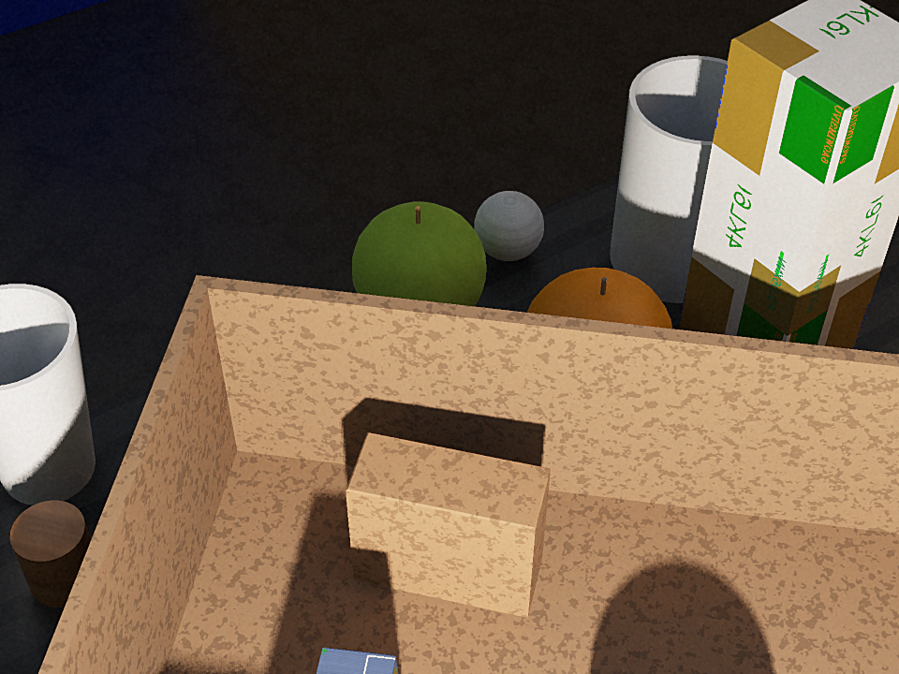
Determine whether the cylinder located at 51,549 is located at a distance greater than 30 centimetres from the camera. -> Yes.
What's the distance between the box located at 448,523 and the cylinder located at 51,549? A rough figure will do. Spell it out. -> Eighteen centimetres.
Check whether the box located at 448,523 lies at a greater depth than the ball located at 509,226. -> No.
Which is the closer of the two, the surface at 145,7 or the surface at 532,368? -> The surface at 532,368.
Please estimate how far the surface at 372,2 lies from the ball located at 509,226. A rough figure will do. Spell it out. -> One hundred sixty-three centimetres.
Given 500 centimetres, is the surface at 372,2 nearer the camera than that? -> Yes.
